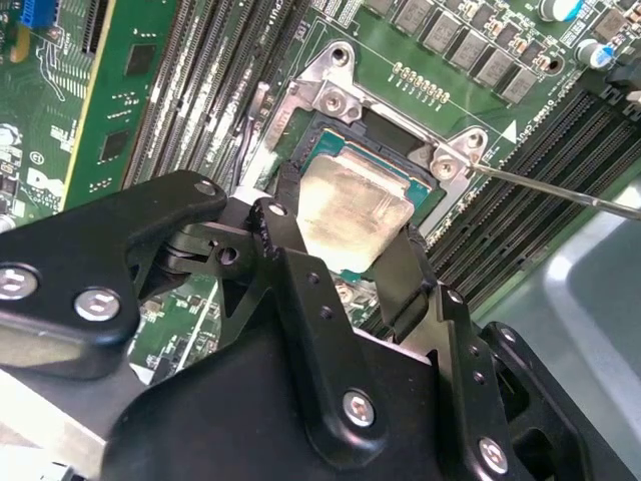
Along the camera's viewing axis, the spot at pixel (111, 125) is 12cm out.
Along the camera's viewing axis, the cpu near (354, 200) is 14cm out.
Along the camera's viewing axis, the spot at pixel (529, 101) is 13cm out.
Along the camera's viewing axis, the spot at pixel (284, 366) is 7cm out.
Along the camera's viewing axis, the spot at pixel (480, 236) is 16cm out.
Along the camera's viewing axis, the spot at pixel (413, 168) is 14cm out.
